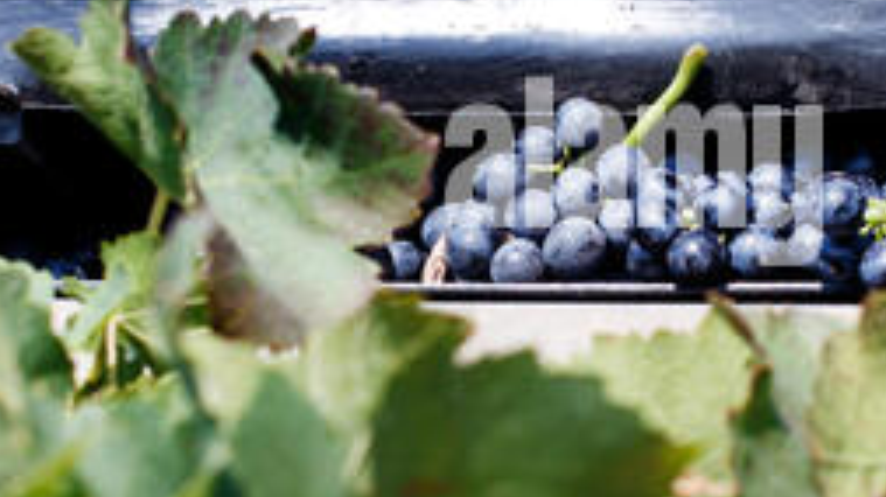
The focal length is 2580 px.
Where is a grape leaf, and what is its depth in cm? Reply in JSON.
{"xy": [285, 173], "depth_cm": 67.2}
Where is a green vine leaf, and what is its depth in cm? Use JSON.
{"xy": [856, 421], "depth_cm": 63.4}
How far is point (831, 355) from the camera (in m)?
0.634
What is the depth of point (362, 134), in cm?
67.6
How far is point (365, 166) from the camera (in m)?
0.677
